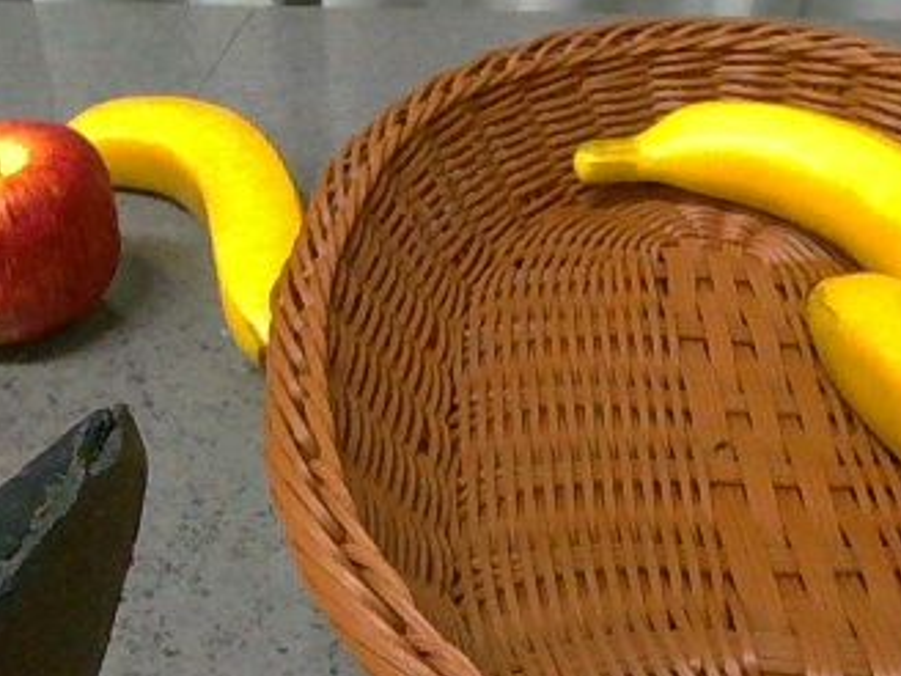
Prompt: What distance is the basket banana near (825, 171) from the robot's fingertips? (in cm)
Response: Approximately 29.6cm.

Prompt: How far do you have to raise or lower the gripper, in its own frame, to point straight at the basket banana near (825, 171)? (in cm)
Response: 11.3cm down.

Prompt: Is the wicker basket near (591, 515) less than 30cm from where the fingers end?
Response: yep

